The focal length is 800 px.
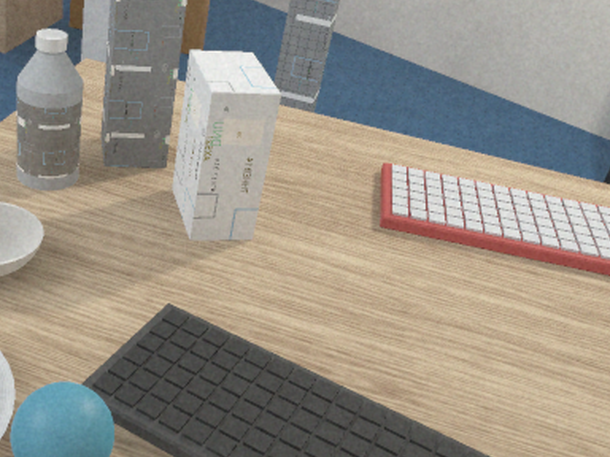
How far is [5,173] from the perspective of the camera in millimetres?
808

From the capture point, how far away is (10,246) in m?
0.698

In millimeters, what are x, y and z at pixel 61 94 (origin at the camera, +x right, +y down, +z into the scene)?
(-233, -130, 745)

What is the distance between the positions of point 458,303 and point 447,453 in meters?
0.212

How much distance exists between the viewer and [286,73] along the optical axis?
2.442 meters

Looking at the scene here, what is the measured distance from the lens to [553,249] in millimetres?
868

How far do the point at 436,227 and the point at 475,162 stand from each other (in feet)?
0.705

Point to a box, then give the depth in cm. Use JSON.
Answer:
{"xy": [142, 62], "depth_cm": 80.5}

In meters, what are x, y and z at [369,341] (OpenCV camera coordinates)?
(0.053, 0.096, 0.701)

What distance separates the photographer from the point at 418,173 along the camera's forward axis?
0.951m

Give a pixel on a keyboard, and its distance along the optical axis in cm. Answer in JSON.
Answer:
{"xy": [558, 232], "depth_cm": 89.5}

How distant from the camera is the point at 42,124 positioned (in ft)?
2.479

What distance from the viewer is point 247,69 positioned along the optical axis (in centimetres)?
74.9

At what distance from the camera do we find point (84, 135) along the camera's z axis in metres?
0.912
